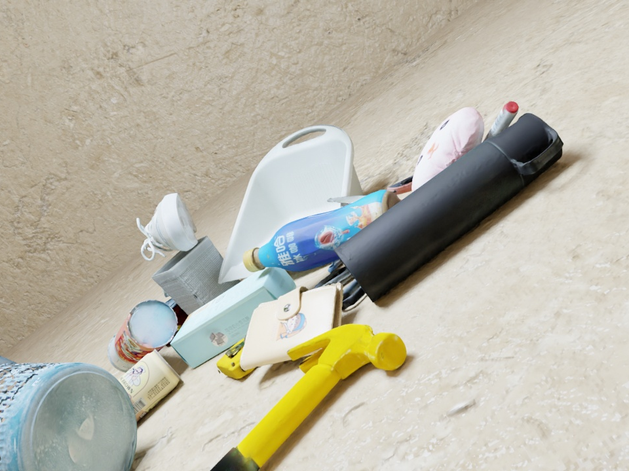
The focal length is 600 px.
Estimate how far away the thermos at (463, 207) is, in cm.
60.3
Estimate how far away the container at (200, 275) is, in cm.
96.9
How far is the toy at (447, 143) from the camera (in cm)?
71.6
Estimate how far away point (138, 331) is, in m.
0.874
